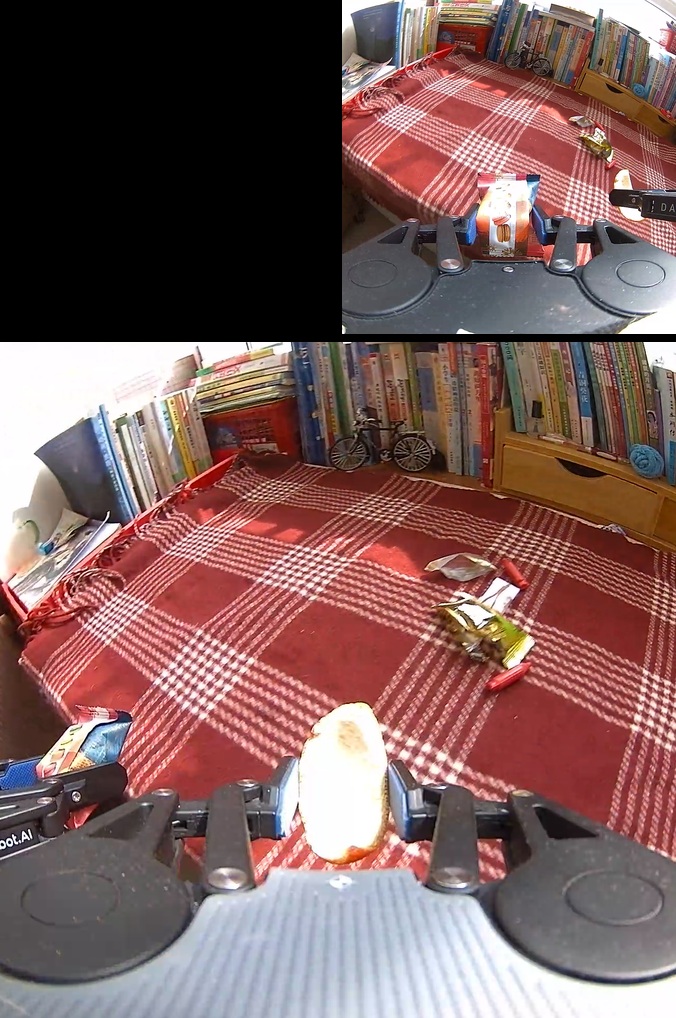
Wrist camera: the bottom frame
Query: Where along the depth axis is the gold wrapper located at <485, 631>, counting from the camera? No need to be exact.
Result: 0.31 meters or so.
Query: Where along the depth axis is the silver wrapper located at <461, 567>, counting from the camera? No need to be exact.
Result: 0.37 meters or so.
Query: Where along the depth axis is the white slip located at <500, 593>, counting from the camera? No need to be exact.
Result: 0.34 meters or so.
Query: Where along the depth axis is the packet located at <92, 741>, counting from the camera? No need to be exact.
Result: 0.19 meters or so.
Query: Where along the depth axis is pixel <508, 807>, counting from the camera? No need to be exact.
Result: 0.08 meters or so.
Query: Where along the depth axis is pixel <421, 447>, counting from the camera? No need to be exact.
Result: 0.55 meters or so.
